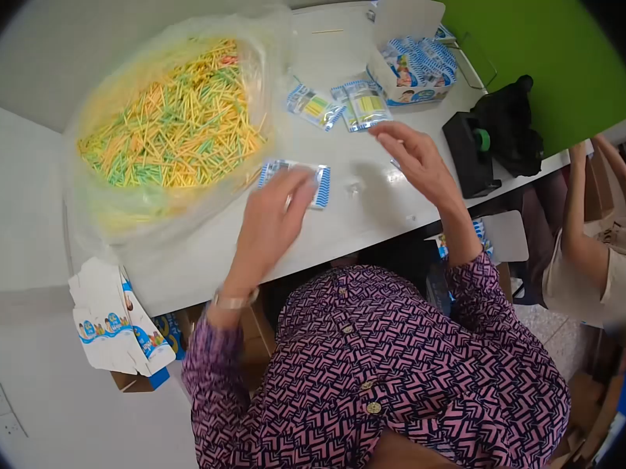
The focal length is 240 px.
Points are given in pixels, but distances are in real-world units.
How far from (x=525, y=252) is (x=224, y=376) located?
72.8 cm

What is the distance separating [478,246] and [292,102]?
39.2 centimetres

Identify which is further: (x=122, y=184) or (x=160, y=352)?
(x=160, y=352)

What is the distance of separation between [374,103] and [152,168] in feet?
1.36

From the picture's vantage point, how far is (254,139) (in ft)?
1.23

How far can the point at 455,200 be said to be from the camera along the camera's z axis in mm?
250

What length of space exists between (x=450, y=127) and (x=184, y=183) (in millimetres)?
490

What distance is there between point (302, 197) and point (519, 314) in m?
1.47

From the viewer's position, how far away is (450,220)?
266mm

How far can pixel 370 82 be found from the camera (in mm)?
390

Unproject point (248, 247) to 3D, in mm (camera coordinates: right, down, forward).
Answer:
(-64, 13, 236)

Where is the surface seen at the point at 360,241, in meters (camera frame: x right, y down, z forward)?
(0.076, 0.011, 0.382)

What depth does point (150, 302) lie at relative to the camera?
1.279 ft

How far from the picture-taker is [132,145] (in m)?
0.32

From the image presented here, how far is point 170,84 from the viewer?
0.31m

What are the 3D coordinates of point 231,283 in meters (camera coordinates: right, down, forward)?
(-0.088, 0.053, 0.248)

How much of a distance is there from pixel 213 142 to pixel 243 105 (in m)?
0.09

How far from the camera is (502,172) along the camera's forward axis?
0.39m

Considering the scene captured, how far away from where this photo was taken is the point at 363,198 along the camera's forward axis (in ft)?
1.30
